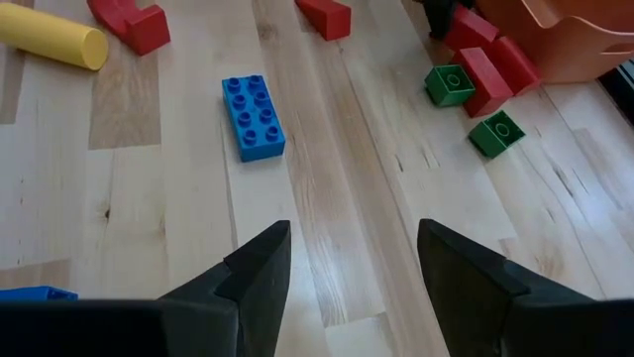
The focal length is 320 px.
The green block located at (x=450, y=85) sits 11.7 inches from the camera.
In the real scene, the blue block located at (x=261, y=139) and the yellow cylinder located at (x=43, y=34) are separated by 6.6 inches, point to point.
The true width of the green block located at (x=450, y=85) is 1.6 inches.
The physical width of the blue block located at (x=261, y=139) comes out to 1.3 inches.
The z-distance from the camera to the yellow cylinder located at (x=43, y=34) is 8.7 inches.
